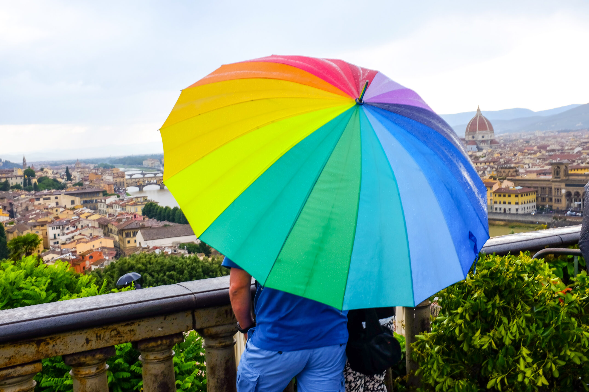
Which of the black backpack and the rainbow umbrella @ (325, 182) is the camera farther from? Answer in a sentence.
The more distant is the black backpack.
For a two-finger grasp, how wide is the black backpack in feet? Answer in a sentence.
I'd say 0.9 feet.
what depth is the blue t-shirt at
(in feet) Tell me briefly.
Looks like 8.1 feet.
Figure out the length of the rainbow umbrella @ (325, 182). (in feet) Answer in a sentence.
It measures roughly 3.8 feet.
